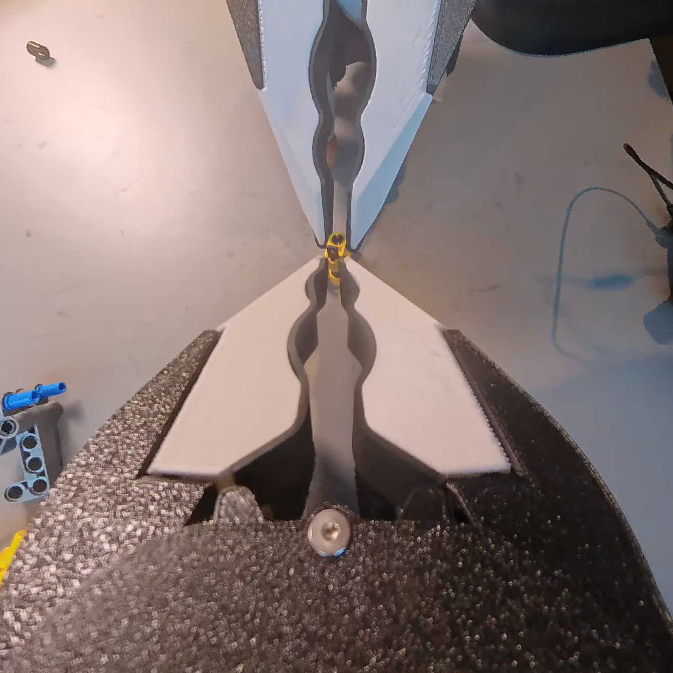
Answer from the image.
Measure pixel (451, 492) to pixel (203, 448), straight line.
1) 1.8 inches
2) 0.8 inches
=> 1
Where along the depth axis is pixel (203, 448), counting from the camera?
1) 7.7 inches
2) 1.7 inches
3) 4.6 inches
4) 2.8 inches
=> 4
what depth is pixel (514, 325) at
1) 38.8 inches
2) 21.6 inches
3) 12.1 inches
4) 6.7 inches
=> 4
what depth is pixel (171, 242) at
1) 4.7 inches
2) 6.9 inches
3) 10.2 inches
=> 2
